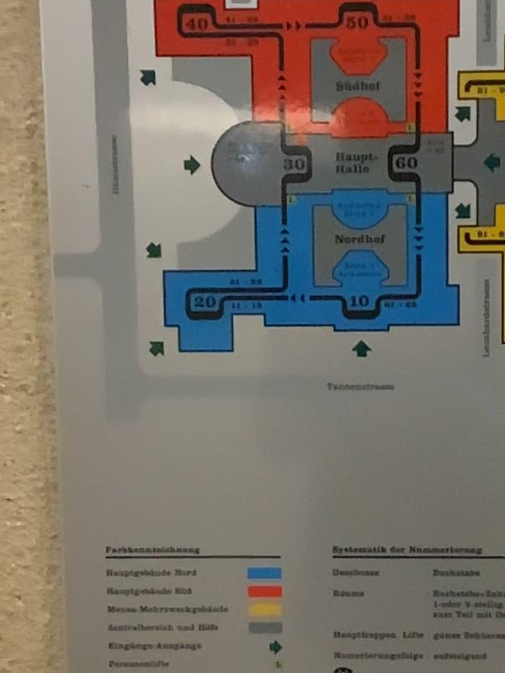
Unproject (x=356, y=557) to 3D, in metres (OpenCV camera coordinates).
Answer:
(0.07, 0.15, 0.90)

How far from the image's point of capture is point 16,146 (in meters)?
0.90

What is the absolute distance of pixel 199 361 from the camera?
0.89 meters

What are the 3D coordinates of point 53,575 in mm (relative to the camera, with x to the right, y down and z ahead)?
(-134, 163, 936)

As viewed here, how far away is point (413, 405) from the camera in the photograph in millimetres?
879

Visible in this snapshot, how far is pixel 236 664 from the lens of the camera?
3.01 feet

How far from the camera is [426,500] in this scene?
2.90ft

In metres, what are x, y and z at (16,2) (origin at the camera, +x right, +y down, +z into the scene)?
(-0.15, -0.22, 0.89)

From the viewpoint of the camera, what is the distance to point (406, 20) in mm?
849

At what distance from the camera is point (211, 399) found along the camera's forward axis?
898 mm

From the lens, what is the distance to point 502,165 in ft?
2.80

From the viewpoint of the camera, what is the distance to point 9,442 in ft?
3.07
